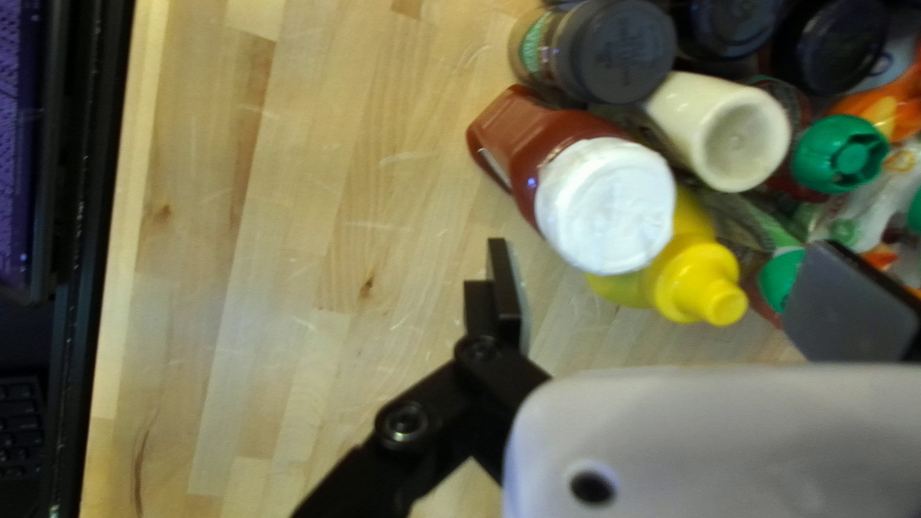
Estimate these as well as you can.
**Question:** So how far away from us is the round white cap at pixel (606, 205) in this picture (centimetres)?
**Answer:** Estimated at 18.9 centimetres.

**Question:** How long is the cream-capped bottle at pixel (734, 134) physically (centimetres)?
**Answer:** 5.8 centimetres or so.

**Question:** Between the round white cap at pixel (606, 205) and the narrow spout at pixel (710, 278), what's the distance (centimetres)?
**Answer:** Roughly 6.4 centimetres.

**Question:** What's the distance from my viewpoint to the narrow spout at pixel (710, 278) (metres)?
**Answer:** Roughly 0.214 metres from the viewpoint.

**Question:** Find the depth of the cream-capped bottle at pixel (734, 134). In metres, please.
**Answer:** The camera is 0.203 metres from the cream-capped bottle at pixel (734, 134).

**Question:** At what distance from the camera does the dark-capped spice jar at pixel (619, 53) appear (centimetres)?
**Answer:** Somewhere near 20.4 centimetres.

